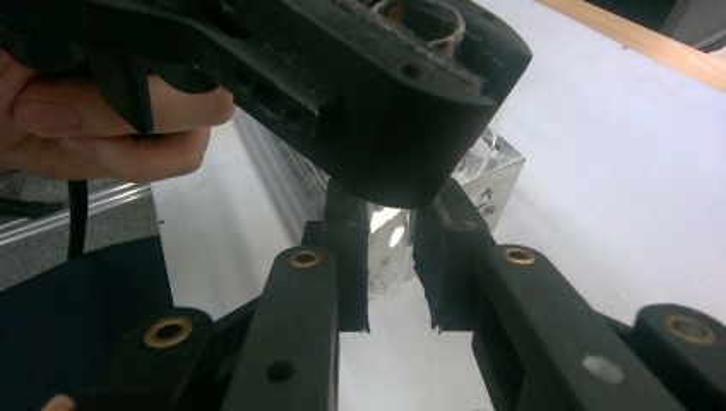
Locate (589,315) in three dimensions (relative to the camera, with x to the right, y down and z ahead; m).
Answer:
(0.040, 0.019, 0.064)

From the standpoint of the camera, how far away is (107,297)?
0.29 m

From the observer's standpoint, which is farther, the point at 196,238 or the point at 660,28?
the point at 660,28

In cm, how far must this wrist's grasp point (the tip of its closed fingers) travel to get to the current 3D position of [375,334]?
12.1

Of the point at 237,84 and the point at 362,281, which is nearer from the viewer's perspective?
the point at 237,84

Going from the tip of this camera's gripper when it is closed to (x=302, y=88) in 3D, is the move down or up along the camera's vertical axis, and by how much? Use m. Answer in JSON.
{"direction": "up", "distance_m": 0.023}

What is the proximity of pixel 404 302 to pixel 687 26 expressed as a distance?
1.69m

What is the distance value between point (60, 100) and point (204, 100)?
0.112ft

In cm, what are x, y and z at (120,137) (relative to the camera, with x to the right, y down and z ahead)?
(-7.5, -2.1, 11.5)

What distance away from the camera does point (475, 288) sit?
8.8 cm

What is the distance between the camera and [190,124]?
0.371ft

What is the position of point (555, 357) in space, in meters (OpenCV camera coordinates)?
(0.029, 0.023, 0.055)

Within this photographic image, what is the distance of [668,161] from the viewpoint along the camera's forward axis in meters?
0.29

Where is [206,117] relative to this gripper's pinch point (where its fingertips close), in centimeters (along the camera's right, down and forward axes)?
(-5.7, -3.4, 0.2)

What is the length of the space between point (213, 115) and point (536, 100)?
1.053 ft

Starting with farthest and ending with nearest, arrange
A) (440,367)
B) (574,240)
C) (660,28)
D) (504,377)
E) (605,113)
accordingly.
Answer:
(660,28), (605,113), (574,240), (440,367), (504,377)

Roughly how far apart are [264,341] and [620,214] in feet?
0.93

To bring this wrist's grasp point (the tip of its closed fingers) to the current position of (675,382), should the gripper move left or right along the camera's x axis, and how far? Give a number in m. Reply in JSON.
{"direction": "right", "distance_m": 0.041}

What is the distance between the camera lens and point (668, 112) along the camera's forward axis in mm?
332

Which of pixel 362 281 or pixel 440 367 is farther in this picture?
pixel 440 367

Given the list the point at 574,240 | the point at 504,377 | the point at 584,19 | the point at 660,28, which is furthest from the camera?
the point at 660,28

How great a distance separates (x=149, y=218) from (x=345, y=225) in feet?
3.90

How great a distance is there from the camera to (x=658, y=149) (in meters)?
0.30

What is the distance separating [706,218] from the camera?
25.6 cm

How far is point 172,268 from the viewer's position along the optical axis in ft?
0.81

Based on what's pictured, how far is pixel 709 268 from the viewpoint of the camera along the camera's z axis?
9.13 inches

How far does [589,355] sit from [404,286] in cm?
17.8
